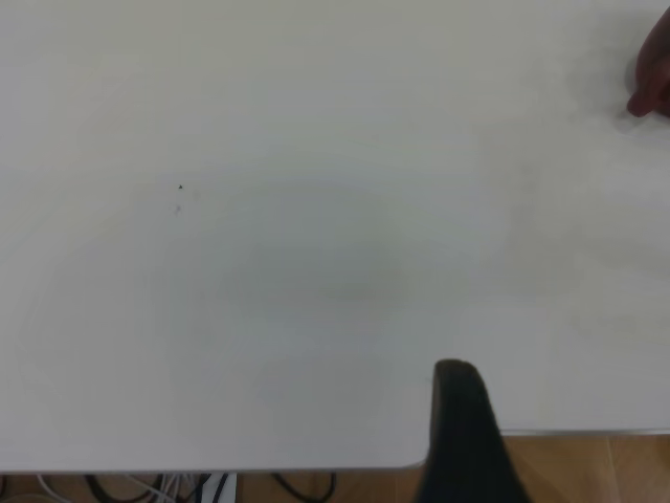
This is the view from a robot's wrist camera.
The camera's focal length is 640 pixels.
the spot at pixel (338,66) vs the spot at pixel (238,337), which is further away the spot at pixel (338,66)
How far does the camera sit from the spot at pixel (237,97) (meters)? 0.594 m
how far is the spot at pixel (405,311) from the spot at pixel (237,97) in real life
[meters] 0.257 m
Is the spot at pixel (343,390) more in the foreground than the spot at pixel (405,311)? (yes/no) yes
